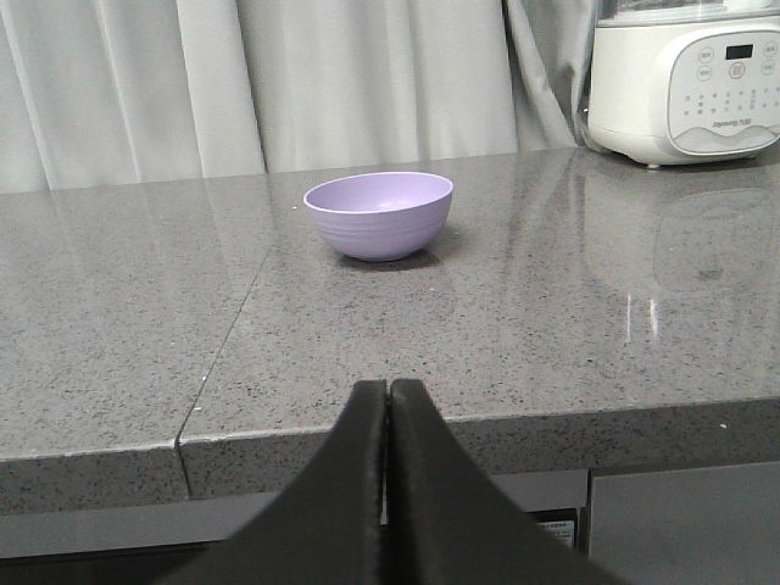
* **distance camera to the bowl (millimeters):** 479
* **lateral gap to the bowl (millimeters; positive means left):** 8
